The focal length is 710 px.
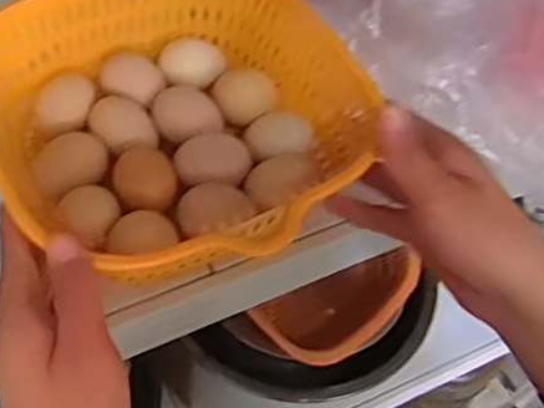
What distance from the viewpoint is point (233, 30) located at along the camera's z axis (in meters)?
0.520

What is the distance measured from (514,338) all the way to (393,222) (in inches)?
3.68

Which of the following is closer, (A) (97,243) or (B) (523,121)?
(A) (97,243)

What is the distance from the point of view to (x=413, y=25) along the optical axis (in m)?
0.469

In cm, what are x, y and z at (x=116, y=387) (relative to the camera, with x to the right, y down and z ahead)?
(-7.1, 8.4, 31.7)

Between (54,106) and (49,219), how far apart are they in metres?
0.081

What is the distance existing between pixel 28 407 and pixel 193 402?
57.4 centimetres

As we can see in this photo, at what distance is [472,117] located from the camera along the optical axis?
47.1cm

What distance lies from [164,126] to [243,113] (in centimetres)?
5.4

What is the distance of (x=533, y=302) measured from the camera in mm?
372

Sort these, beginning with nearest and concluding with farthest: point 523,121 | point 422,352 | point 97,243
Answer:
point 97,243
point 523,121
point 422,352

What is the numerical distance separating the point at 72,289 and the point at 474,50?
28.0 cm

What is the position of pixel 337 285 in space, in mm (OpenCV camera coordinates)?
(80, 102, 900)

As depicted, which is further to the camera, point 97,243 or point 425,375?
point 425,375

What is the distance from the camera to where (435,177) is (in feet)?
1.244

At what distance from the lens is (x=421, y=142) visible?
38.3 cm

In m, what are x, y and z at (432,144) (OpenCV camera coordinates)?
(0.084, -0.031, 0.389)

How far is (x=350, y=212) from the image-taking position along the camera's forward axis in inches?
17.68

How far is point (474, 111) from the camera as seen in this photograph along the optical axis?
468 millimetres

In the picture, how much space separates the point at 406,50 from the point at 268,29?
0.095 m

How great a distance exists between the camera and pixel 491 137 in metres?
0.466

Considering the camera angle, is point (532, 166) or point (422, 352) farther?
point (422, 352)

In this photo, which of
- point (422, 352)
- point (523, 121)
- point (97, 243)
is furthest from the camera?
point (422, 352)
